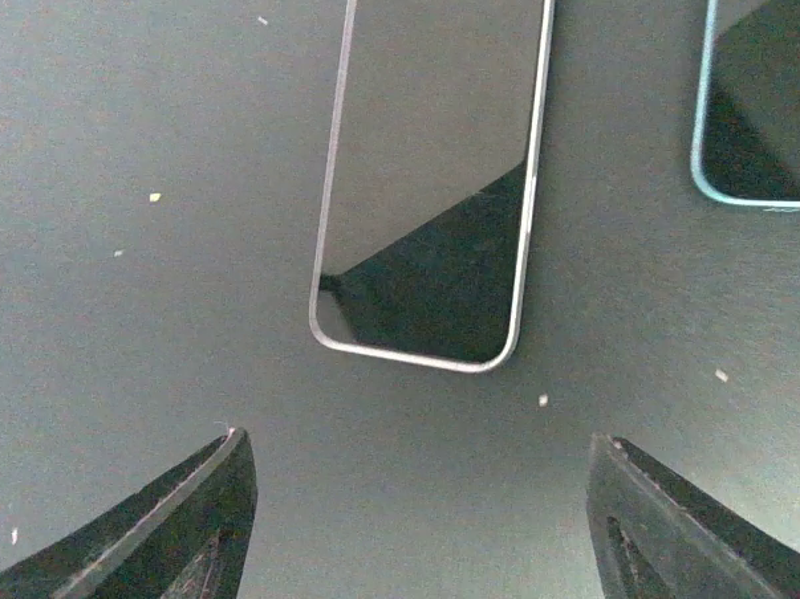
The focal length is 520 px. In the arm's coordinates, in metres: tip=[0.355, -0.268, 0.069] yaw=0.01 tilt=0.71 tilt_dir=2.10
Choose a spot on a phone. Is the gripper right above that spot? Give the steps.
Phone: pixel (437, 129)
Going straight down, the gripper lands at: (507, 427)
Offset right in the picture ≈ -0.021 m
Offset up in the picture ≈ 0.095 m
Picture right, in the arm's axes = (cos(yaw), sin(yaw)) = (cos(0.01), sin(0.01)) = (1.000, 0.010)
Picture up, in the arm's axes = (-sin(yaw), cos(yaw)) = (-0.010, 1.000)
Move = offset right × picture right + offset up × picture up = -0.021 × (1.000, 0.010) + 0.095 × (-0.010, 1.000) = (-0.022, 0.095) m
New position = tip + move = (0.355, -0.268) + (-0.022, 0.095) = (0.333, -0.173) m
Length of the move = √((-0.022)² + 0.095²) = 0.098 m
Lined up (within 0.02 m)? 0.098 ≥ 0.02, so no
